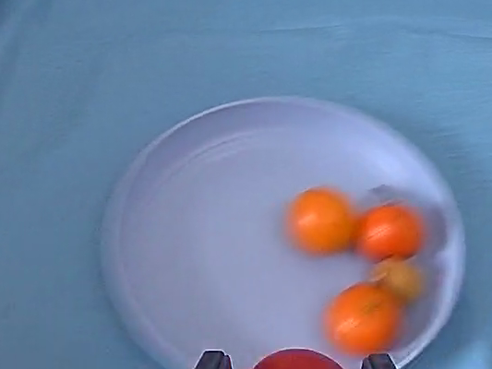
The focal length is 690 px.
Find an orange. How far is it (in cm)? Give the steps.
Position in the image: (363, 321)
Opposite edges: (347, 352), (380, 286)
Apparent span = √((380 - 347)² + (352 - 286)²) = 74 px
Real span ≈ 3.8 cm
Depth = focal length × real span / apparent span = 690 × 3.8 / 74 = 35.4 cm
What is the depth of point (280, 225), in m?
0.40
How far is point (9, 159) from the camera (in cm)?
41.0
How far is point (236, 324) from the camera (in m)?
0.36
